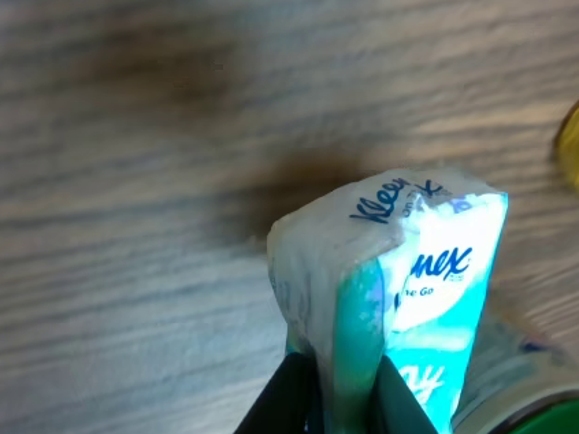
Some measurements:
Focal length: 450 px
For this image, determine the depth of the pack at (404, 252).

7.6cm.

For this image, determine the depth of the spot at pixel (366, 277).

7.2cm.

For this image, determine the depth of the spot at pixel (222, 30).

12.1cm.

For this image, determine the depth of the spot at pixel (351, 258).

7.3cm.

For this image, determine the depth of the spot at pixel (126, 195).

13.3cm.

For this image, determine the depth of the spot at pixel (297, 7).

12.3cm.

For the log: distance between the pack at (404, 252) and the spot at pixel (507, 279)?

12.6cm.

